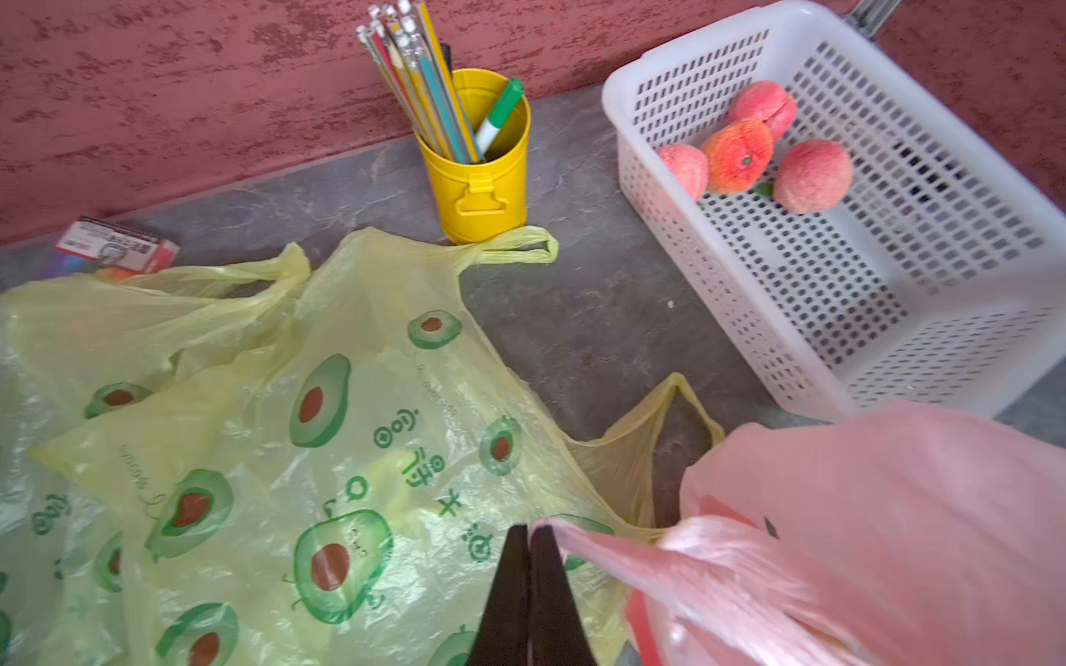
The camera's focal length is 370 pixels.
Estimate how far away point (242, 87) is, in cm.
34.5
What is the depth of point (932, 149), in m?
0.340
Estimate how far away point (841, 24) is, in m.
0.359
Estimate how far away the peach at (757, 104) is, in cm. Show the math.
Physical span ~ 6.0 cm
Edge pixels: (737, 96), (792, 120)
Span in the image = sqrt((792 - 737)**2 + (120 - 96)**2) = 60 px
Depth = focal length * physical span / span in the image = 370 * 6.0 / 60 = 37.0 cm
